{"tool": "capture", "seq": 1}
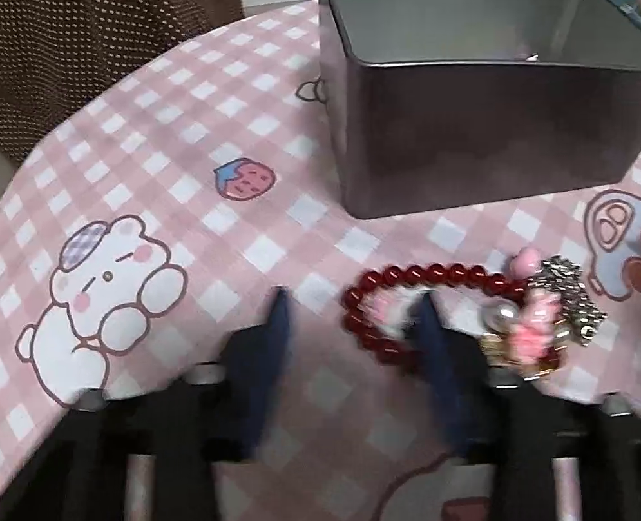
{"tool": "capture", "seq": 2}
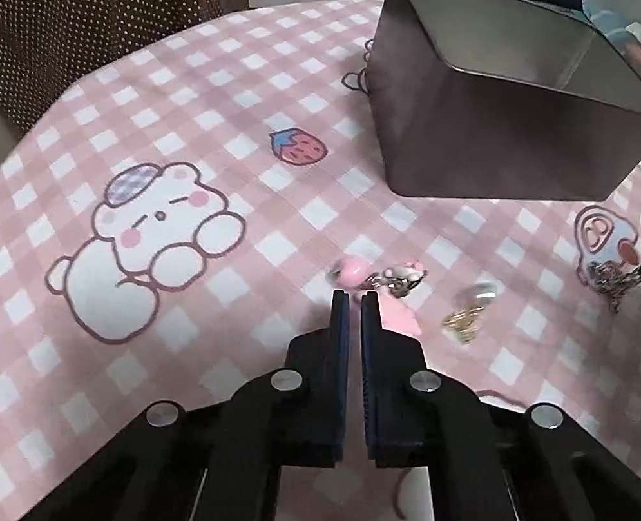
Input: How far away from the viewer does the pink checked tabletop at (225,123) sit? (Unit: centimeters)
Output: approximately 17.8 cm
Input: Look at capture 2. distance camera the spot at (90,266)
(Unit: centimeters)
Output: approximately 13.5 cm
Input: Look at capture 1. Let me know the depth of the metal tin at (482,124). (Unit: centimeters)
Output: approximately 11.0 cm
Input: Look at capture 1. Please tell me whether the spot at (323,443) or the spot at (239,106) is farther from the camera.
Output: the spot at (239,106)
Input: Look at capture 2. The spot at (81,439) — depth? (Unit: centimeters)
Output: approximately 10.5 cm
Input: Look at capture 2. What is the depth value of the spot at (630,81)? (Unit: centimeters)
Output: approximately 15.5 cm
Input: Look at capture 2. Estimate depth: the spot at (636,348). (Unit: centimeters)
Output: approximately 14.5 cm
